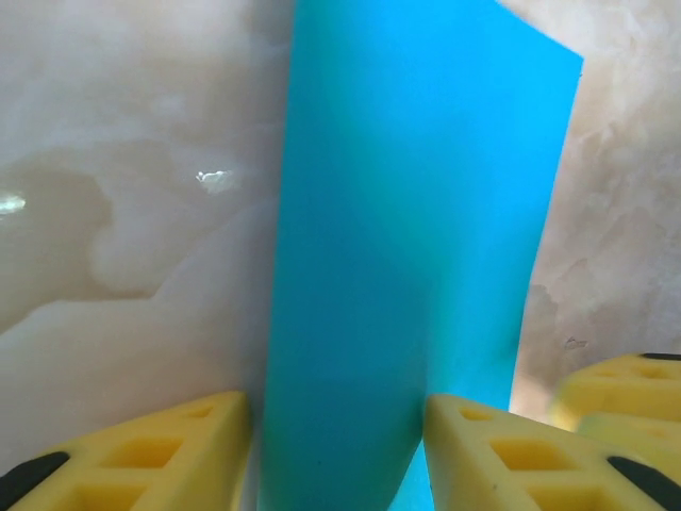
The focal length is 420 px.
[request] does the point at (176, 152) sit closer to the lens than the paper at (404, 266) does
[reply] yes
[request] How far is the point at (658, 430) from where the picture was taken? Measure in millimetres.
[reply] roughly 80 mm
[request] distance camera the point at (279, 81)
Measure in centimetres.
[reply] roughly 8.2 cm
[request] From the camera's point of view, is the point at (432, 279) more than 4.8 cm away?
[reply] yes
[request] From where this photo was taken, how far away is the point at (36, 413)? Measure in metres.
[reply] roughly 0.075 m
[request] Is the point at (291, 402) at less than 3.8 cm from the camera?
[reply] no
